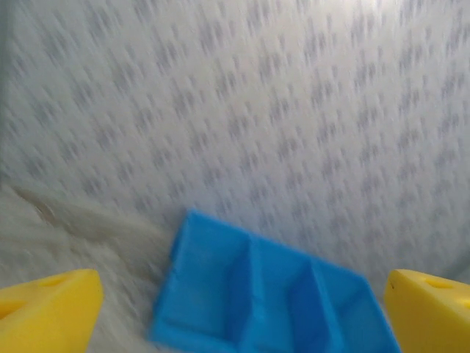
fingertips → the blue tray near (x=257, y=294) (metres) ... 0.43
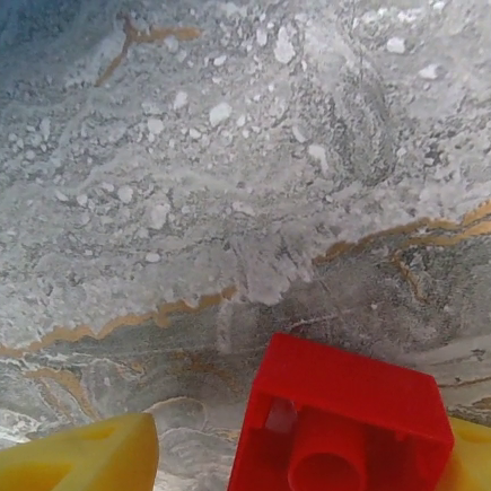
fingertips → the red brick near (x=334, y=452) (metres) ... 0.03
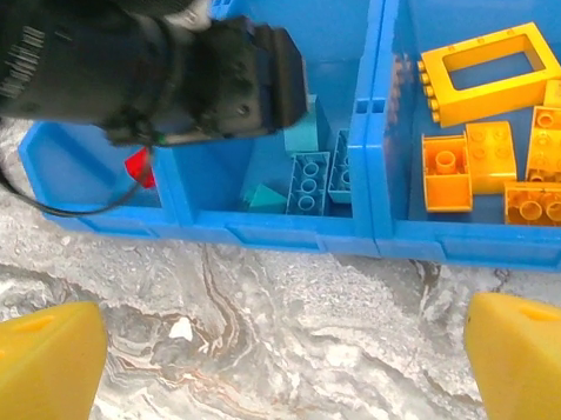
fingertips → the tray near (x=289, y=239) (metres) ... 0.25
